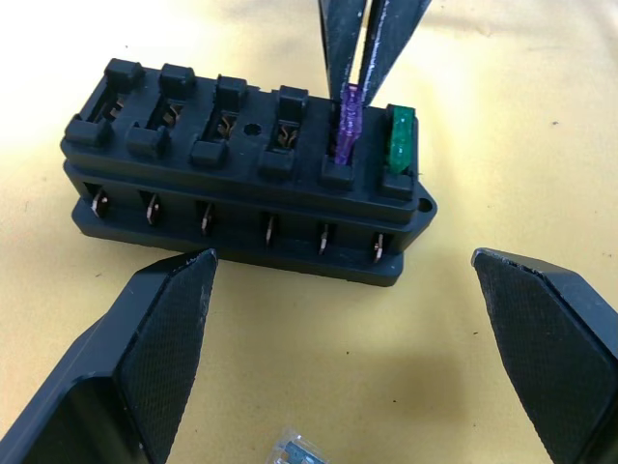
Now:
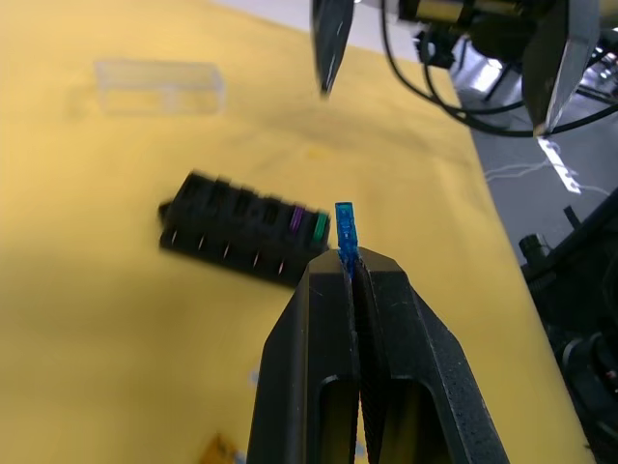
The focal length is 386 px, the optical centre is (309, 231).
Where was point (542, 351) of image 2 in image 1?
out of view
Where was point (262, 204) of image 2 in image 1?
[267, 106]
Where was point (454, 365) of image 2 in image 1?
on the gripper
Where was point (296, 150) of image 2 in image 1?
hidden
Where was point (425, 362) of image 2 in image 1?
on the gripper
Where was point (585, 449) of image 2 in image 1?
out of view
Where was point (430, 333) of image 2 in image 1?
on the gripper
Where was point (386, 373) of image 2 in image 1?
on the gripper
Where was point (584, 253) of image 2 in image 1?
out of view
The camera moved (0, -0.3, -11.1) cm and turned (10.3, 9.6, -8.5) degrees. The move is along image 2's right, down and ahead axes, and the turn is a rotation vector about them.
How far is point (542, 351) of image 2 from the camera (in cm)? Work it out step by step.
In image 1: out of view, so can't triangulate
Depth: about 26.8 cm
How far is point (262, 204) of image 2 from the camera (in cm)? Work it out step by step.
In image 1: (267, 106)
Lens distortion: small
With the camera's turn undone = (267, 106) rotated by (-10.3, -9.6, 8.5) degrees = (217, 167)
Disparity in x = 217 - 262 = -45 px
Pixels from centre = 217 - 309 = -92 px
Depth = (focal length * move right - pixels from centre * move ahead) / disparity = (386 * 0 - (-92) * (-11.1)) / (-45) = (0 - 1021.2) / (-45) = -1021.2 / (-45) = 22.7 cm
